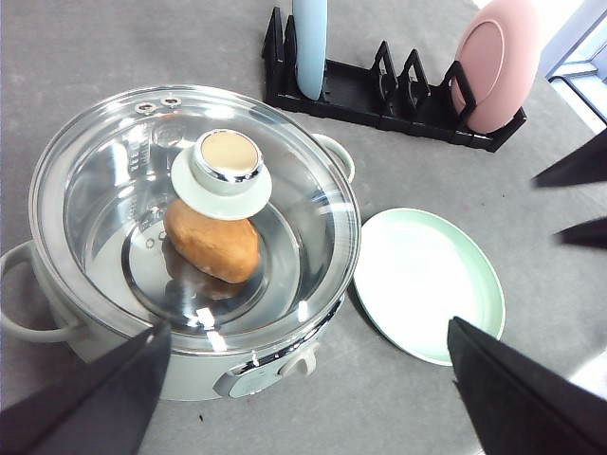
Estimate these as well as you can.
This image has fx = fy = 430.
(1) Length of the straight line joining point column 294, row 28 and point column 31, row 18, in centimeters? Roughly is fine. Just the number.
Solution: 35
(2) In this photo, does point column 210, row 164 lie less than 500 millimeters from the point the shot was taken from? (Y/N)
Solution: Y
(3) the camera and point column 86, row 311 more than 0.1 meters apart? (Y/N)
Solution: Y
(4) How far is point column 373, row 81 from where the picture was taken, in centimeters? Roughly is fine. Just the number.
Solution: 72
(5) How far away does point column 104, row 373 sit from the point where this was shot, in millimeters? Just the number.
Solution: 93
